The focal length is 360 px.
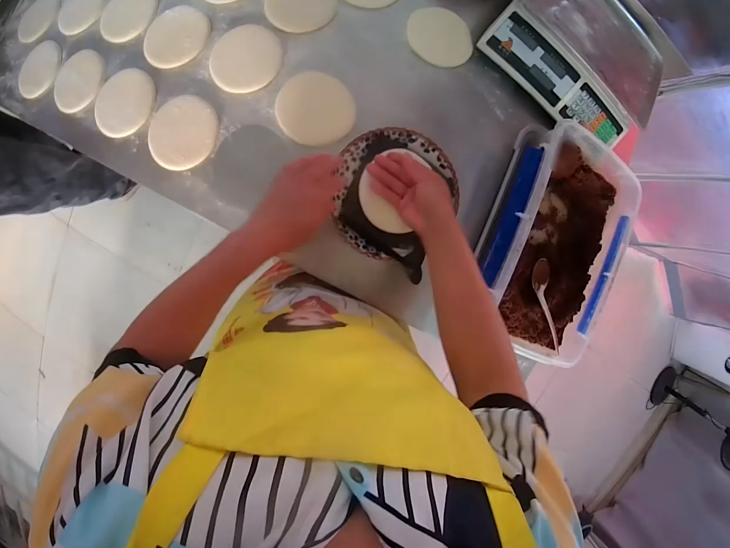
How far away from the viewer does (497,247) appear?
0.517 m

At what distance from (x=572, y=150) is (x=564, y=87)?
0.129m

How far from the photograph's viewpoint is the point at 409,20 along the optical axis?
1.623 feet

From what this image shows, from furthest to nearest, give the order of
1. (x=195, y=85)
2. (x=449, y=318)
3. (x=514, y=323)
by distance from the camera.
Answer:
(x=514, y=323)
(x=195, y=85)
(x=449, y=318)

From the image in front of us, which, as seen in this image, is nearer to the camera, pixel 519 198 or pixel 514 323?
pixel 519 198

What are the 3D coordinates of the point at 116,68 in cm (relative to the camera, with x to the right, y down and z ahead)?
(-42.3, -35.6, 43.4)

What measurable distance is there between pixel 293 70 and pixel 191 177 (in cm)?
23.1

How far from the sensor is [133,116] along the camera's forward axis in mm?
452

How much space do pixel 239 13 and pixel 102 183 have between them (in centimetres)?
84.3

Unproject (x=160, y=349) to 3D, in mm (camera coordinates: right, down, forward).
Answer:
(-214, 80, 330)

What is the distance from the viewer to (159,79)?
0.454 meters

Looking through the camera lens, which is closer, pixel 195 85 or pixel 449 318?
pixel 449 318

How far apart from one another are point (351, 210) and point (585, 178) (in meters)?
0.437

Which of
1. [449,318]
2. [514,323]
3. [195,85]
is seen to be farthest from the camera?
[514,323]

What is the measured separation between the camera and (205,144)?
1.595ft

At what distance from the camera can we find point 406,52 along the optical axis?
514mm

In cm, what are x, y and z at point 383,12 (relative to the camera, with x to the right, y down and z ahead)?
(3.7, -43.7, 49.0)

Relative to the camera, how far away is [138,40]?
0.429 meters

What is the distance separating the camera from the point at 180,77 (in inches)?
18.09

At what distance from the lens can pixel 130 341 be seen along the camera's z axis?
316mm

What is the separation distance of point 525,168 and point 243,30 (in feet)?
1.634

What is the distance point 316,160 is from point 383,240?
0.562ft
